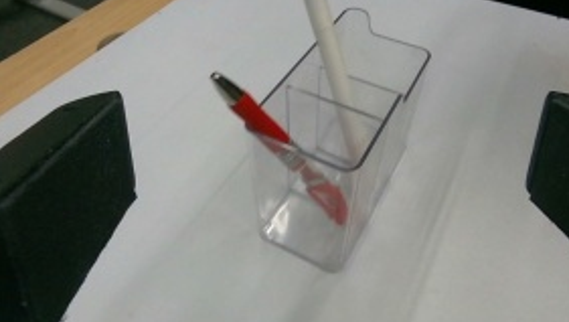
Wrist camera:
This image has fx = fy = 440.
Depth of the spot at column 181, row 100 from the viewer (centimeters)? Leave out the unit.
38.3
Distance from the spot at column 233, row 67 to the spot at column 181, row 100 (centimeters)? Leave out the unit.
6.1
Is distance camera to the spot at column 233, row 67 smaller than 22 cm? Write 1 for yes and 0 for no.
0
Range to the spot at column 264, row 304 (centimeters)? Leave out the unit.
26.7
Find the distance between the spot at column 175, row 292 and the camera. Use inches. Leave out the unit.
10.8
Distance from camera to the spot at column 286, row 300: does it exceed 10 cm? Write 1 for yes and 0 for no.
1
